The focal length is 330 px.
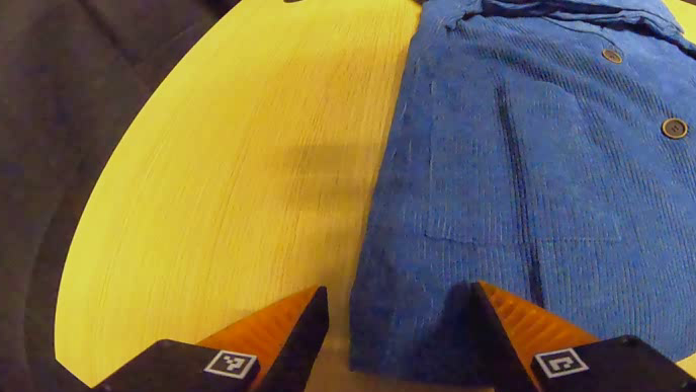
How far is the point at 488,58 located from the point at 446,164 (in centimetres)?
13.9

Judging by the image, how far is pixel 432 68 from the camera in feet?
0.81

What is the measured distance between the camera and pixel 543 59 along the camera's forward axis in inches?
8.77

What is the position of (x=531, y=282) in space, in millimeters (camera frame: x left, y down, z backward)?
(-91, 52, -140)

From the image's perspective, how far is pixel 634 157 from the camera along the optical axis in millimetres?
153

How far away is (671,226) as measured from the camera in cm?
12.3

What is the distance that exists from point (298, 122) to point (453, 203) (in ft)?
0.47

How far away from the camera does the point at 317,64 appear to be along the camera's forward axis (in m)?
0.29

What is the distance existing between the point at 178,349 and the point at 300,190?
5.77 inches

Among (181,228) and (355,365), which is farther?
(181,228)

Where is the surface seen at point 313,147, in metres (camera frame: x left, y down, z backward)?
(0.026, -0.040, -0.233)

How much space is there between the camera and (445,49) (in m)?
0.26

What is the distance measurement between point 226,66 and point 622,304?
0.44 m

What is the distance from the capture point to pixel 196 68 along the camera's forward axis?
36.5 centimetres

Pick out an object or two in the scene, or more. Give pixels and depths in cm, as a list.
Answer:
- shirt (558, 170): 16.8 cm
- desk (225, 160): 24.8 cm

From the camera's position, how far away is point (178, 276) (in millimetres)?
198

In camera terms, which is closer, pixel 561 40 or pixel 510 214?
pixel 510 214

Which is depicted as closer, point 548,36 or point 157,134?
point 548,36
